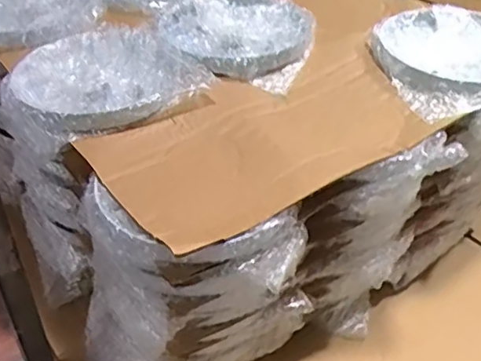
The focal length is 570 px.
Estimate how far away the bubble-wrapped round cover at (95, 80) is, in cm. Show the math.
Edges: (5, 112), (205, 65)
Actual size ≈ 17.0 cm
Size in the image = √((205 - 5)² + (112 - 65)²) = 205 px
Depth = focal length · actual size / size in the image = 570 · 17.0 / 205 = 47.3 cm
